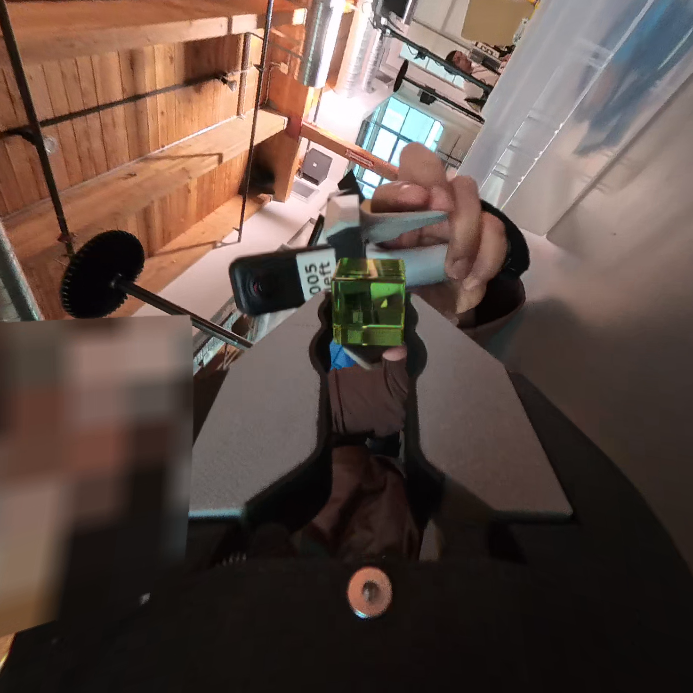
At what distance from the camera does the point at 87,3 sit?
8.007 feet

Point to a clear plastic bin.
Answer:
(625,50)

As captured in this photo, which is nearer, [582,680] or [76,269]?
[582,680]

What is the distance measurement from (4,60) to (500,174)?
9.217 feet

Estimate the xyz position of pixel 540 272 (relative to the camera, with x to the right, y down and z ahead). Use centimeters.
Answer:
(16.8, -6.3, 31.3)

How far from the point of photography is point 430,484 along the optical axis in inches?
2.77

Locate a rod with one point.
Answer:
(164, 303)

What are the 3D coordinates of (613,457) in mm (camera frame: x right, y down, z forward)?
(111, 46, 153)

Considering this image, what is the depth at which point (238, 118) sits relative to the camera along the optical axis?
15.300 ft

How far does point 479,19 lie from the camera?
1.402 metres

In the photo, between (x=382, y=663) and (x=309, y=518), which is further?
(x=309, y=518)

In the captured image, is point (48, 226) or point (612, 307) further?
point (48, 226)

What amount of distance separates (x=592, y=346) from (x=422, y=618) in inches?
7.84

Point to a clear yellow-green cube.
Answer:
(368,302)

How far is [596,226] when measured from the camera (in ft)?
0.836

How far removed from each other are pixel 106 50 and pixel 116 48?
8.9 cm

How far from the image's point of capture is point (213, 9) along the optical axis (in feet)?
10.402

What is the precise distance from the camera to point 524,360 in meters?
0.268

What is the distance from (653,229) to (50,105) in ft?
11.944

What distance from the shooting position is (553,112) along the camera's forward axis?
263 mm
